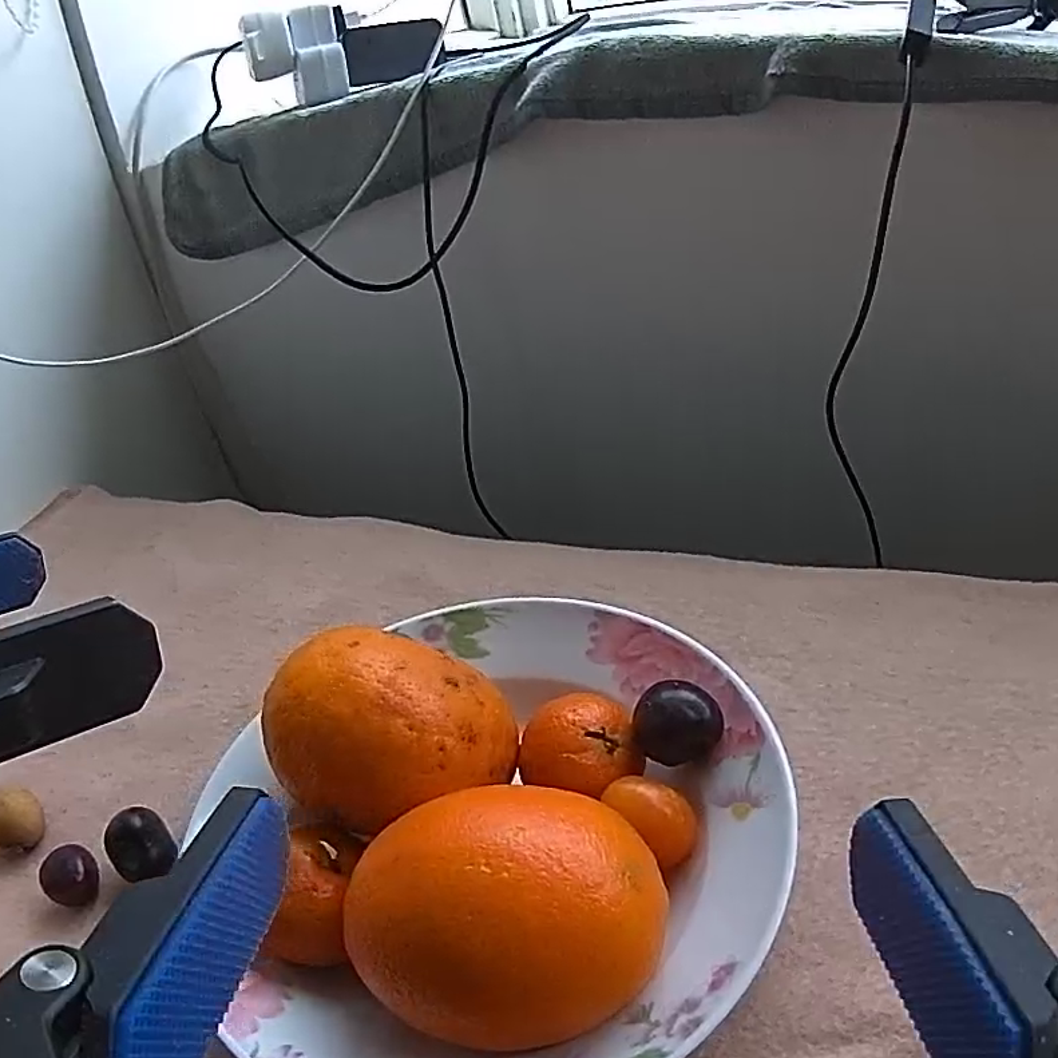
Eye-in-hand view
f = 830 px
Question: The gripper's maximum opening is 5 cm. Is the dark plum narrow enough to go between the fingers? Format: JSON
Answer: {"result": true}

Question: Does the floral plate at 760,811 have to shift right or left so it's in the horizontal middle of the photo? Format: JSON
Answer: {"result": "left"}

Question: From the floral plate at 760,811 to the dark plum at 676,724: what is the 3D move in camera-relative left/right, up/down and forward/back? Measure in centimeters. Roughly is fine. Count left and down and forward as positive. Format: JSON
Answer: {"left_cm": 2, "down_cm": -2, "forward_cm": 2}

